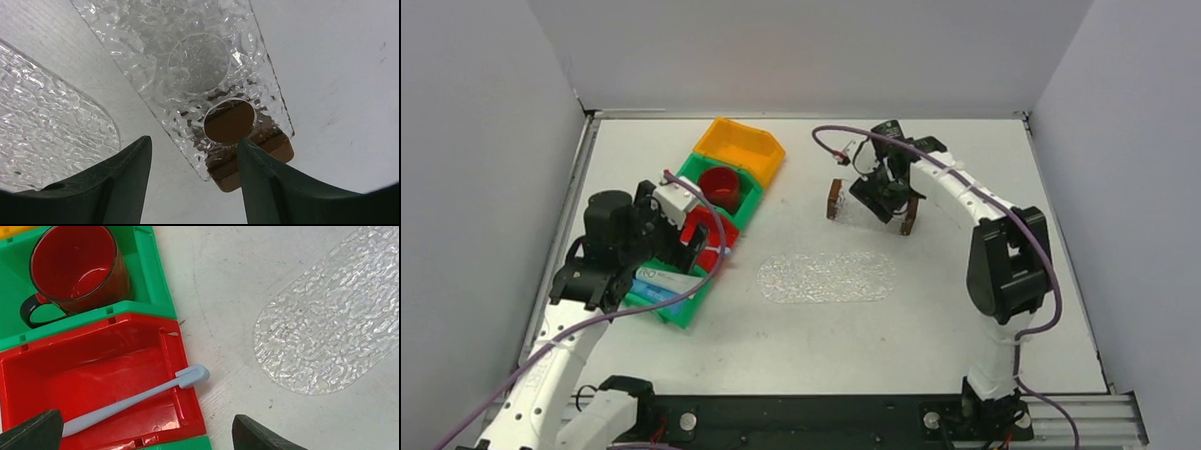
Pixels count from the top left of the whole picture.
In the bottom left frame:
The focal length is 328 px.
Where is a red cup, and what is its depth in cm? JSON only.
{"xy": [80, 263], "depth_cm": 36.4}
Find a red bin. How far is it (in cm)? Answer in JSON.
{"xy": [100, 359], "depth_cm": 36.7}
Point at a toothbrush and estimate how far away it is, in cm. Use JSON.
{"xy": [143, 396], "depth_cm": 31.8}
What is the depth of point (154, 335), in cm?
33.5
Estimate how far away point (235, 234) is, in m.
0.375
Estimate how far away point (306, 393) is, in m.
0.328
